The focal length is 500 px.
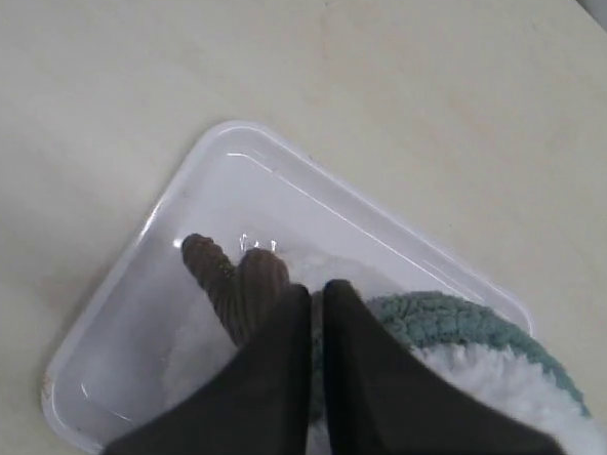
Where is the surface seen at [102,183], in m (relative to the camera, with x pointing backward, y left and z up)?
(-0.278, 0.111, 0.024)

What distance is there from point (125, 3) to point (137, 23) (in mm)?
13

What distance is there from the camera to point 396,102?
33.8 cm

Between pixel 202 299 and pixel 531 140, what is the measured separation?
0.261 m

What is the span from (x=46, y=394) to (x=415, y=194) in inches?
9.70

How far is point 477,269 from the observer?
35.7 cm

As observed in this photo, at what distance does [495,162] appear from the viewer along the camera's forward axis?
36.2 cm

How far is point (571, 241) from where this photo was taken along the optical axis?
38.7cm

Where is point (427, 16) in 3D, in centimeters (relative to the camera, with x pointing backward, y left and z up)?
(-34.7, -8.6, 14.6)

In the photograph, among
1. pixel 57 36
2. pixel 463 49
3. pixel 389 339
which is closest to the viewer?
pixel 389 339

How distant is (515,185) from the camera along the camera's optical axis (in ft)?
1.207

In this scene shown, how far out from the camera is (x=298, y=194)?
31.5 centimetres

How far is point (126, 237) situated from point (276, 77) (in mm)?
132

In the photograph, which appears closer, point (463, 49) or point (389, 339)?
point (389, 339)

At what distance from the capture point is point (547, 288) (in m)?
0.379

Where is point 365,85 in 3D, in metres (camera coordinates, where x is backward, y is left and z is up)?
(-0.331, -0.041, 0.094)

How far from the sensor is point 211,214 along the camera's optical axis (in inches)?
11.69

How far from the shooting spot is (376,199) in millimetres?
330

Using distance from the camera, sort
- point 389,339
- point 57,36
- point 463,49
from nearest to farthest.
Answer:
1. point 389,339
2. point 57,36
3. point 463,49

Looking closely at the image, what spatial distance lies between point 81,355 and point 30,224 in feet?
0.244

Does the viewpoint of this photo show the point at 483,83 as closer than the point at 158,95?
No

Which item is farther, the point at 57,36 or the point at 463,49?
the point at 463,49

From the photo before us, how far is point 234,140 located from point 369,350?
0.234 metres
